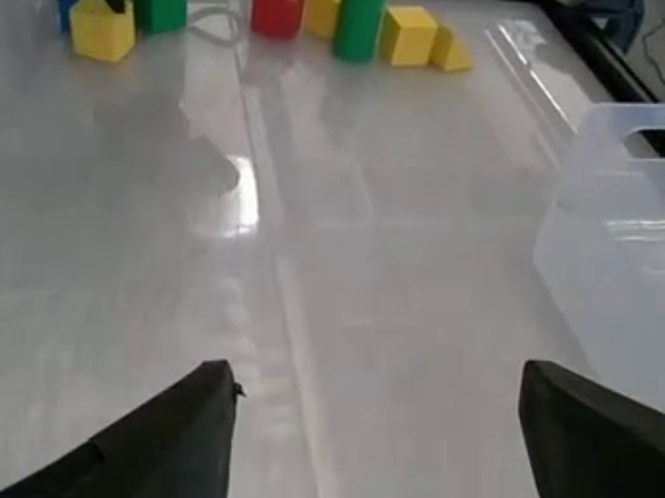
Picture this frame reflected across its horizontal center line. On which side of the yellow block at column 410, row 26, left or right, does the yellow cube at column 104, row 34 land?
Left.

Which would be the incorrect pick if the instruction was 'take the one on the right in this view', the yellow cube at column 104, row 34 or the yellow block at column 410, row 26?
The yellow cube.

